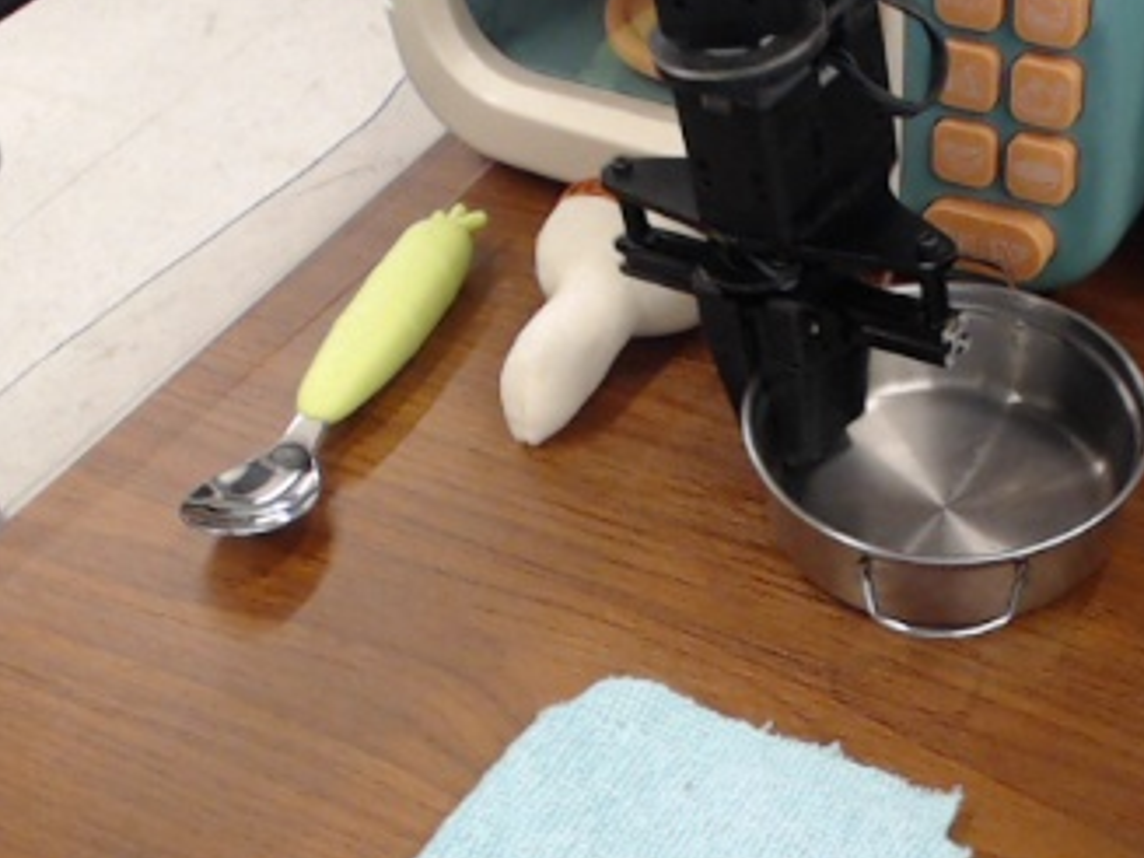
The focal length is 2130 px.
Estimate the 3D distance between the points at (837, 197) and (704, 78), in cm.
5.0
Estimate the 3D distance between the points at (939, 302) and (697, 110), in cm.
6.9
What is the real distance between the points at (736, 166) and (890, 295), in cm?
4.6
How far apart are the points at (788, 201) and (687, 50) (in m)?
0.04
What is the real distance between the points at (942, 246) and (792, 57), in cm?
5.2
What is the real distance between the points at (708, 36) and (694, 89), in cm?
1.6
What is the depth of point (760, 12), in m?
0.45
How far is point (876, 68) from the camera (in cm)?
49.1
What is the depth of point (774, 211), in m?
0.48
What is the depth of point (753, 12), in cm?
45.3
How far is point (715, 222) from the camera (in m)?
0.50
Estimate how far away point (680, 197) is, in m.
0.51
